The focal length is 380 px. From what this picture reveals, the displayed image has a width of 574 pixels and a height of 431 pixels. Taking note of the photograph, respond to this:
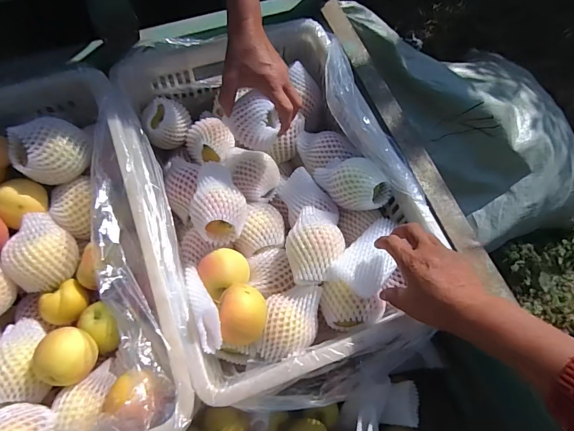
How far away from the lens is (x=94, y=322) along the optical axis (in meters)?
0.511

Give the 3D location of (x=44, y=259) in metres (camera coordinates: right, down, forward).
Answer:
(-0.322, 0.058, 0.508)

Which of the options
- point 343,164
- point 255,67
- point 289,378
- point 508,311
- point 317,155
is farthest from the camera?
point 317,155

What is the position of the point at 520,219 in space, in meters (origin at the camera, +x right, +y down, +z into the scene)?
(0.636, 0.010, 1.040)

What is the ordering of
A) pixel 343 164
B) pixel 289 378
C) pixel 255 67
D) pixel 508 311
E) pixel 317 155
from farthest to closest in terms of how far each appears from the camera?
pixel 317 155, pixel 343 164, pixel 255 67, pixel 289 378, pixel 508 311

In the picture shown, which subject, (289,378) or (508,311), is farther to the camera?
(289,378)

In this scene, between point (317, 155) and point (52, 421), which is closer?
point (52, 421)

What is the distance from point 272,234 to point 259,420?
0.274m

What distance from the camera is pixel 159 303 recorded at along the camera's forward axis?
0.448 meters

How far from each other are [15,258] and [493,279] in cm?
62.9

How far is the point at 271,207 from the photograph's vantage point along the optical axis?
0.598m

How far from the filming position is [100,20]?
1.947 feet

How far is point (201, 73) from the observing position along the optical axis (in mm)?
668

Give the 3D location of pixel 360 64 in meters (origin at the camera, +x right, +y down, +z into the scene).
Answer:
(0.122, -0.248, 0.631)

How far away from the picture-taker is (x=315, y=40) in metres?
0.669

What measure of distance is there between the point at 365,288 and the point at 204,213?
0.775ft

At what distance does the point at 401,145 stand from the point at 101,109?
44.6cm

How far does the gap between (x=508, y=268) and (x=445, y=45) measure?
3.743ft

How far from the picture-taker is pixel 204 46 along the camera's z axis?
0.631 metres

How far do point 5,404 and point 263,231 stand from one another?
37.9 cm

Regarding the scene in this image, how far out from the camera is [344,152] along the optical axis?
2.055 ft

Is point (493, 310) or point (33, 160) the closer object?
point (493, 310)

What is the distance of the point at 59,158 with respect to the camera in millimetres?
529
